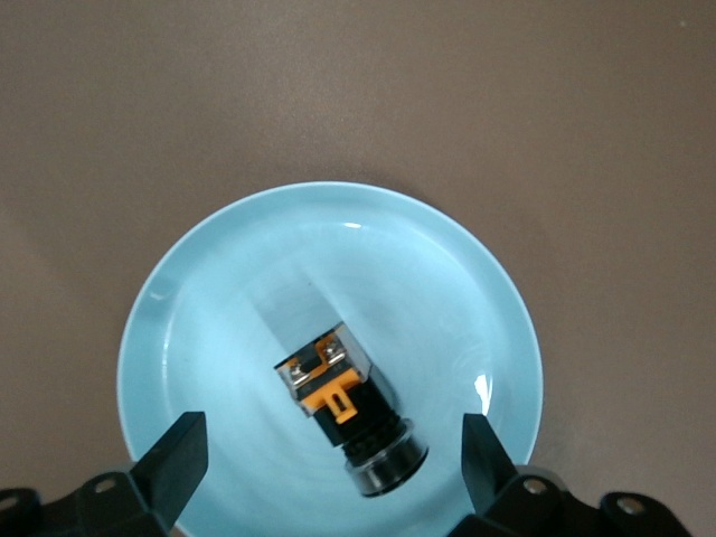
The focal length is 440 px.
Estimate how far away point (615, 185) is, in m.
0.20
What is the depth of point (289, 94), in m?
0.19
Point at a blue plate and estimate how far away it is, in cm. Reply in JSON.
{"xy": [297, 260], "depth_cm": 19.5}
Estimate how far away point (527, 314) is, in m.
0.19
